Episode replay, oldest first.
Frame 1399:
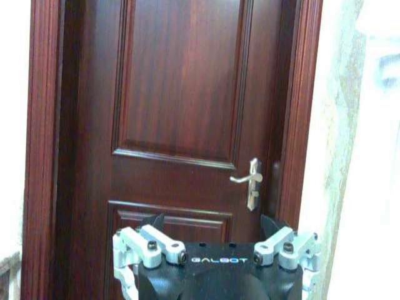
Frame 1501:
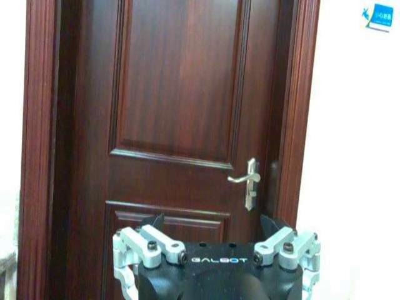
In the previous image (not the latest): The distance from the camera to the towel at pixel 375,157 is 70.4 cm.
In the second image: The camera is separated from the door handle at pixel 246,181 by 74.6 cm.
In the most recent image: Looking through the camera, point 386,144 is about 71.3 cm away.
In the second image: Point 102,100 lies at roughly 67.7 cm from the camera.
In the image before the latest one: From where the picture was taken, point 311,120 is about 67.4 cm away.
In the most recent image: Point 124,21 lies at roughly 67.7 cm from the camera.
